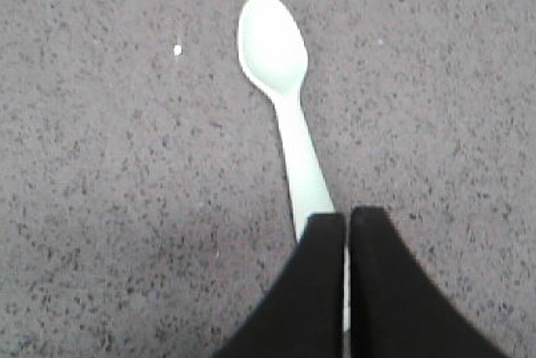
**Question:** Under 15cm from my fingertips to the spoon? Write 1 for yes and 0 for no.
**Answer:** 0

